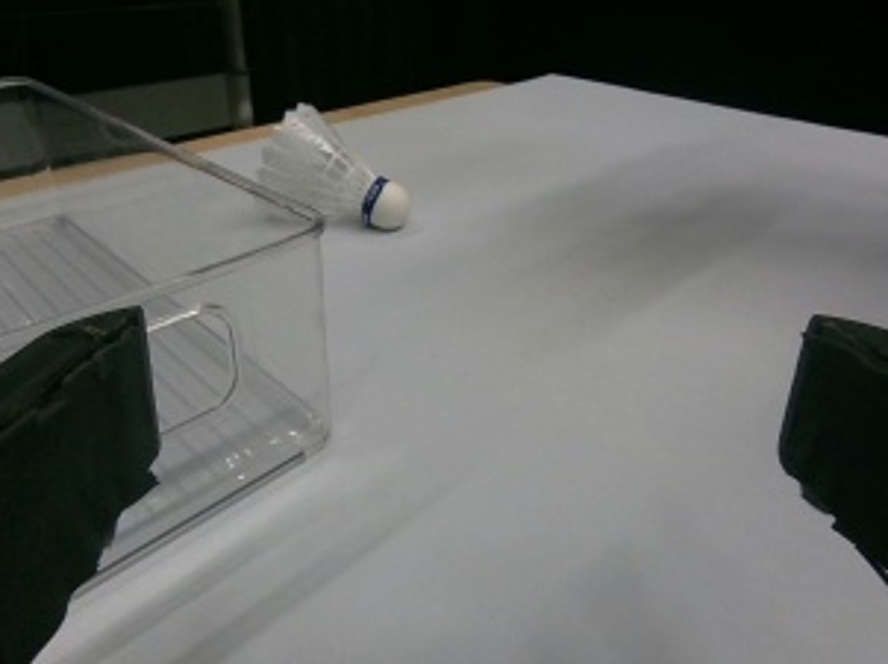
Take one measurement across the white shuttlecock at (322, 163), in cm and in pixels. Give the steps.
True size ≈ 8.5 cm
Endpoints: (270, 136), (408, 208)
Size in pixels = √((408 − 270)² + (208 − 136)²) = 156 px
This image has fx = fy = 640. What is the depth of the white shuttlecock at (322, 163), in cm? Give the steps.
Depth = focal length × true size ÷ size in pixels = 640 × 8.5 ÷ 156 = 34.9 cm
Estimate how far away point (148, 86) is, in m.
1.439
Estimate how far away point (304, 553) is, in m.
0.177
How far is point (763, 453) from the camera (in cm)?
21.3
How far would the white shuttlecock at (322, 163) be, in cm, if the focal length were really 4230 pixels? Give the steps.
Depth = focal length × true size ÷ size in pixels = 4230 × 8.5 ÷ 156 = 230.5 cm
